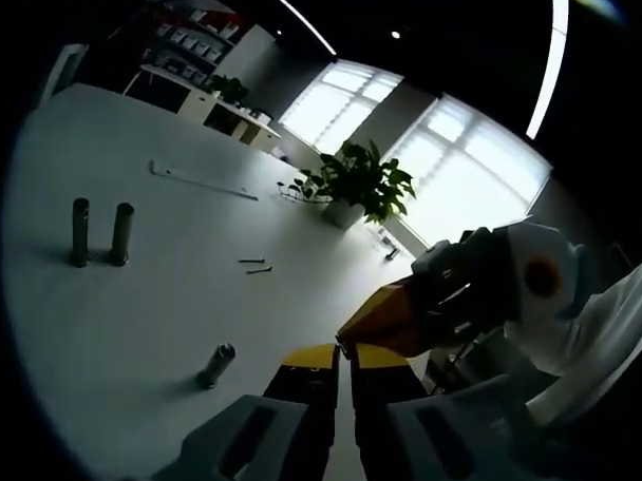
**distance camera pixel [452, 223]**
It's 2.153 m away.

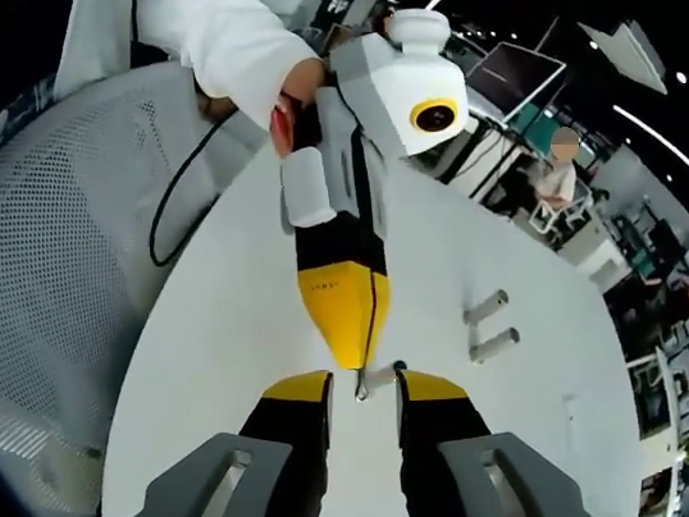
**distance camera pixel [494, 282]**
It's 0.403 m away.

